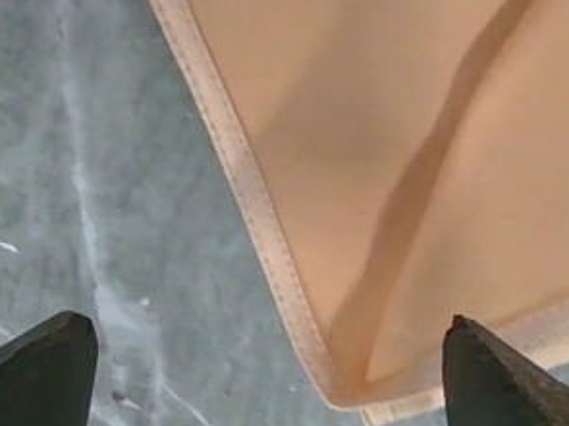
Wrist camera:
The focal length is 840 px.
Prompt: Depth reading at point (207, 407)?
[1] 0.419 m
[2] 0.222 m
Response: [2] 0.222 m

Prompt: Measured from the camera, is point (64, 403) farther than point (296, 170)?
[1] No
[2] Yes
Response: [1] No

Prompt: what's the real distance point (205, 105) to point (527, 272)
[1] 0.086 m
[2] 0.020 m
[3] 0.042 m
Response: [1] 0.086 m

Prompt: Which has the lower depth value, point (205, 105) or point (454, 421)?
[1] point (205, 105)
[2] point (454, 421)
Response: [2] point (454, 421)

